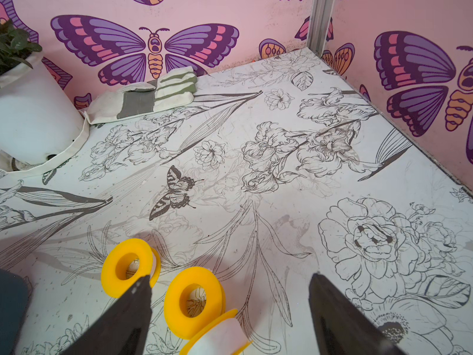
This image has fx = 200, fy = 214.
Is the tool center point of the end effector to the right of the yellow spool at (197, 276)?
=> yes
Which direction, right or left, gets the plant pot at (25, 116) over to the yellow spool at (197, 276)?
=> right
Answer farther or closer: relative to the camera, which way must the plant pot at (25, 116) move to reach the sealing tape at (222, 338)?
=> closer
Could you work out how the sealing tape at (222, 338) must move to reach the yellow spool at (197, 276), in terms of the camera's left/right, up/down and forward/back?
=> 29mm to the left / 20mm up / 52mm forward
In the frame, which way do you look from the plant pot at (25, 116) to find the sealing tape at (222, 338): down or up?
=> down
